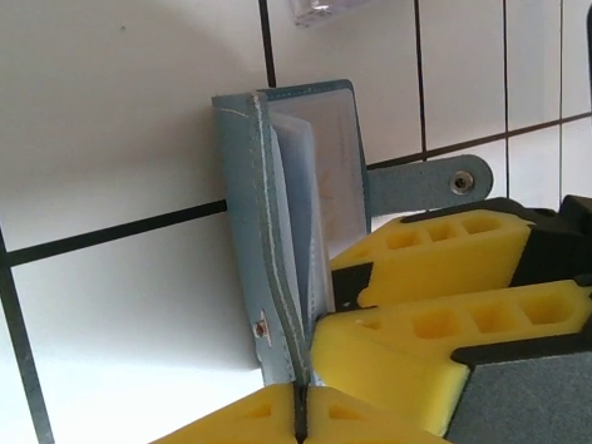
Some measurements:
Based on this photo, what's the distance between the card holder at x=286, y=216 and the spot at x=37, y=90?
About 8.4 centimeters
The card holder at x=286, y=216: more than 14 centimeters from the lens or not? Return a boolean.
False
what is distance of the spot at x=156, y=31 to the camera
About 15.0 centimeters
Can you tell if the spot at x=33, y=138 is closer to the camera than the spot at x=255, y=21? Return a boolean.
True
